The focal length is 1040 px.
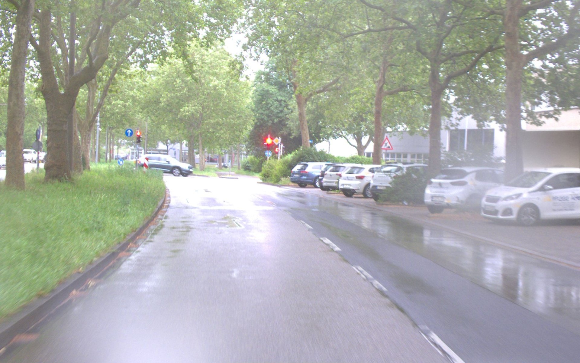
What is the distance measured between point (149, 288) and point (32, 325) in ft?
10.4

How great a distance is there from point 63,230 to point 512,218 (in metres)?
15.0

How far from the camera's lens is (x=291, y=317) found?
10116mm

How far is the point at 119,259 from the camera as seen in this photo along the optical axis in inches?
584

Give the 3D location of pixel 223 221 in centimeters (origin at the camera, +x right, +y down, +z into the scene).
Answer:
(-145, 97, 2326)

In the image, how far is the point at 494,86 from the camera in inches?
1667

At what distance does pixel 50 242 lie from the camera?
12094 millimetres

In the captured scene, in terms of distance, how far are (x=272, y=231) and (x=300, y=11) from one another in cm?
2104

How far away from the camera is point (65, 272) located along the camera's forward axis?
11.6 meters

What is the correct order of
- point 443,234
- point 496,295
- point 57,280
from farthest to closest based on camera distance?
point 443,234 > point 496,295 > point 57,280

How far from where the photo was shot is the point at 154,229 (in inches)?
815

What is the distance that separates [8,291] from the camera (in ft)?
30.4

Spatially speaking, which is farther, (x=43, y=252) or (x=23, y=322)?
(x=43, y=252)

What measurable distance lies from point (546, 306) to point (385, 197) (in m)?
25.1

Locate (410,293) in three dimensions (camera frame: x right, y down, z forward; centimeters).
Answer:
(141, 132, 1190)

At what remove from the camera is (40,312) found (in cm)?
937

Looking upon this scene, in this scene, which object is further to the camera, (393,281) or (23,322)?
(393,281)

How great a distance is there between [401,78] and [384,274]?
3691 centimetres

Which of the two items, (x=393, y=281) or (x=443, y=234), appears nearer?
(x=393, y=281)

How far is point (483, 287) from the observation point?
12947 millimetres

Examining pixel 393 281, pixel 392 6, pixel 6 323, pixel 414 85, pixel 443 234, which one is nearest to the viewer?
pixel 6 323

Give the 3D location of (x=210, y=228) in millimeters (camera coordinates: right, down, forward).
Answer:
(-1596, 1037, 21187)

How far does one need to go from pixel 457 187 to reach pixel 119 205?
41.8 feet
